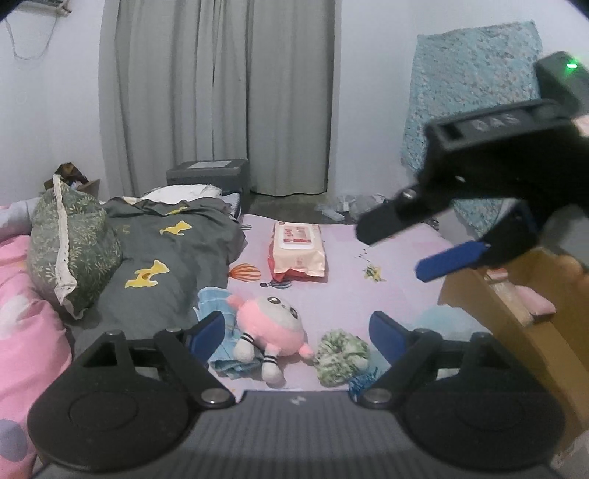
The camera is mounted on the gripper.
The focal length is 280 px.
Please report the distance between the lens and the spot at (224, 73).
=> 1.953 meters
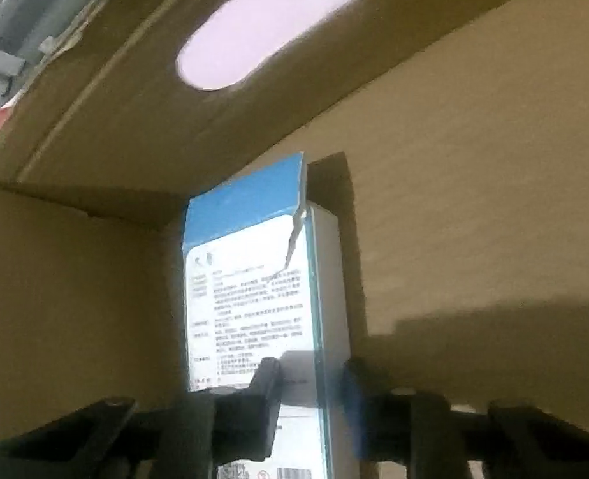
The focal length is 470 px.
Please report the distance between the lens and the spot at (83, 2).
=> 1.472 meters
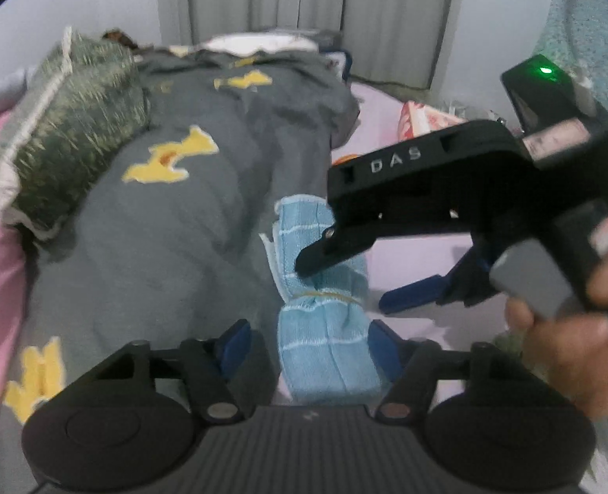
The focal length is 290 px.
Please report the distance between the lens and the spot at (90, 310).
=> 0.136 meters
